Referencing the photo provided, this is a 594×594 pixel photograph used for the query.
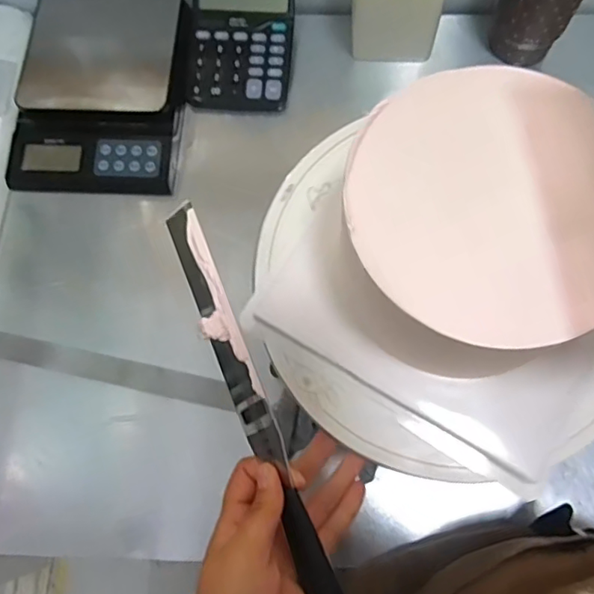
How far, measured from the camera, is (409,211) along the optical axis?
11.66 inches

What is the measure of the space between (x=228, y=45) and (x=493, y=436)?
0.503 metres

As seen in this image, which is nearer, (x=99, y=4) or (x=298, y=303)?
(x=298, y=303)

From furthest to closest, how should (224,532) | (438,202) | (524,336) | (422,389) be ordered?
1. (422,389)
2. (224,532)
3. (438,202)
4. (524,336)

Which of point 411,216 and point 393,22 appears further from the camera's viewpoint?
point 393,22

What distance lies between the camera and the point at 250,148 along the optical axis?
0.626m

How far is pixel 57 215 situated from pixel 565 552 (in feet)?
2.493

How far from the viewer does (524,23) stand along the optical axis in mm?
552

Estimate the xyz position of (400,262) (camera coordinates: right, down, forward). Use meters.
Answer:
(0.054, -0.018, 0.287)

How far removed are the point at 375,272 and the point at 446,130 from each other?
0.093 metres

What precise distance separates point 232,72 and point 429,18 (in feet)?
0.733

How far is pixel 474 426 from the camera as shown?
37.7 centimetres

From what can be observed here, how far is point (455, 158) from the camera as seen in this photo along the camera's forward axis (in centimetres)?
30.0

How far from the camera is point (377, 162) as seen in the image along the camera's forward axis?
30.1 cm

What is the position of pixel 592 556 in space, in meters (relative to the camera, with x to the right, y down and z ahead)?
(0.185, 0.162, 0.346)

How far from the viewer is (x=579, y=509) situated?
0.490 metres

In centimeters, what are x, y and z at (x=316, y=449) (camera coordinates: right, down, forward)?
(1.4, 10.6, 38.9)

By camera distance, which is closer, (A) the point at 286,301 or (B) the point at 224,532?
(B) the point at 224,532

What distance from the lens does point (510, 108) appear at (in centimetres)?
30.0

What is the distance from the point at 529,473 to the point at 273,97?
17.97 inches

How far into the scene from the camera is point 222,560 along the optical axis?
12.46 inches

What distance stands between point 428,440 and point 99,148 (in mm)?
454

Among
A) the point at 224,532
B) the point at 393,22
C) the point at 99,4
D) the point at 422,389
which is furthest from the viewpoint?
the point at 99,4
